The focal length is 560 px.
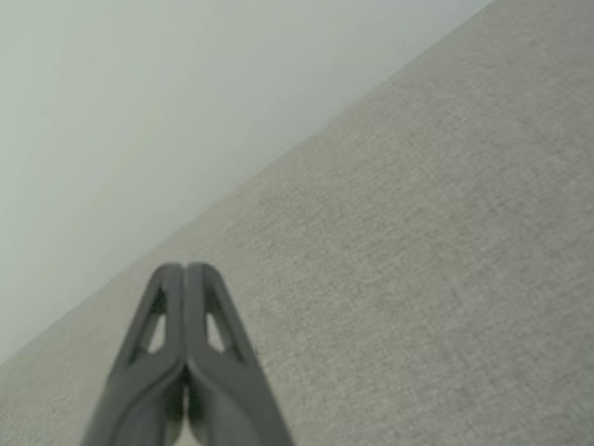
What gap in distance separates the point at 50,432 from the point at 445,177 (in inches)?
11.81

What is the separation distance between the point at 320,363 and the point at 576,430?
104 mm

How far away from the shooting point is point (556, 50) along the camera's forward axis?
32.6 cm

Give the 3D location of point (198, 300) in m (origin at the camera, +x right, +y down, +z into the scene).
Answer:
(-0.016, 0.013, 0.091)

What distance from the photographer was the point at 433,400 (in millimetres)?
216

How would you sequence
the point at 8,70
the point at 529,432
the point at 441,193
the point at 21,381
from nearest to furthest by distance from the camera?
the point at 529,432 < the point at 441,193 < the point at 21,381 < the point at 8,70

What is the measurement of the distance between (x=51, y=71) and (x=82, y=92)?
1.54 inches

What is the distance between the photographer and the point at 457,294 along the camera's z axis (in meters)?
0.24

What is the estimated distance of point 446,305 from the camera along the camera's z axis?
24.5 centimetres

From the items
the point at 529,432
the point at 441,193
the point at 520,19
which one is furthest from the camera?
the point at 520,19

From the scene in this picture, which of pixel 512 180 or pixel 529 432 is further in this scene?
pixel 512 180

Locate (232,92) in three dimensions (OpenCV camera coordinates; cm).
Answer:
(-7.2, -14.2, 61.4)

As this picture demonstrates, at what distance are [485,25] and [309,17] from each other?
0.775ft

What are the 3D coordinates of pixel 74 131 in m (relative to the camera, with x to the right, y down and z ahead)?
(-0.252, -0.106, 0.605)

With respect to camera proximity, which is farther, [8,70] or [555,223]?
[8,70]

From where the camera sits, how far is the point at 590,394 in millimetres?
190

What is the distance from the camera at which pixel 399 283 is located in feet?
0.88

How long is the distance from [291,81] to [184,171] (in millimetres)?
158

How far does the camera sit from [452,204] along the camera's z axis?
285mm

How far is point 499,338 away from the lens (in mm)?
220

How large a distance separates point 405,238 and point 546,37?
0.15m

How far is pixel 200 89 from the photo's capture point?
0.60 meters
